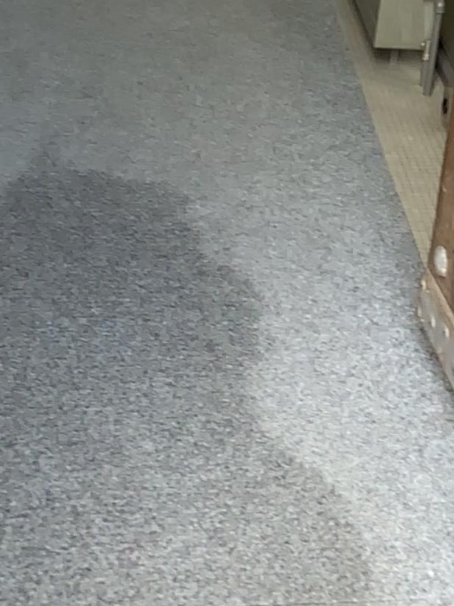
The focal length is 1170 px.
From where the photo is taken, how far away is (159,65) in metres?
3.59

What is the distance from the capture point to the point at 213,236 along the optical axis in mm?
2792

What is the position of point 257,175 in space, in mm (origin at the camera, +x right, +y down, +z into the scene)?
(82, -331, 3043)

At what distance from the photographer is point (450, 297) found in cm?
223

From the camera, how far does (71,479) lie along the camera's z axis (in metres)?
2.10

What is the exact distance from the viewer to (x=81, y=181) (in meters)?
2.98

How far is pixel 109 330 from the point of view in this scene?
8.11 feet

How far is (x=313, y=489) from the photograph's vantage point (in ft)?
6.86

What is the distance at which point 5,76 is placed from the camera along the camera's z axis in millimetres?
3475

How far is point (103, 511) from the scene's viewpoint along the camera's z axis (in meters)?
2.03
